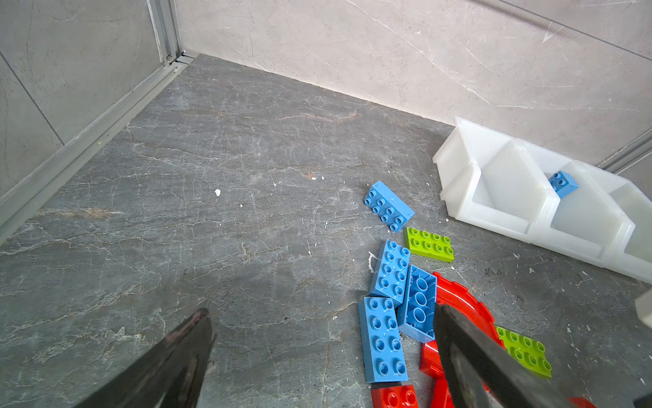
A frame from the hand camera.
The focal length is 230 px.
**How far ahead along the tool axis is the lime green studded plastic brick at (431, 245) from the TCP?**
Approximately 18.0 centimetres

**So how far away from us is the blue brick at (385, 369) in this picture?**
Approximately 19.5 centimetres

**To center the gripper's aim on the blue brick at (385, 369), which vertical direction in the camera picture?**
Down

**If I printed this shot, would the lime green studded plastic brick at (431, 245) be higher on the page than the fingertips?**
Yes

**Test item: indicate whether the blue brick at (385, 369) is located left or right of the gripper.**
Right

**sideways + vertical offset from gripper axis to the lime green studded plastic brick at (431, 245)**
Right 14.5 centimetres; down 10.5 centimetres

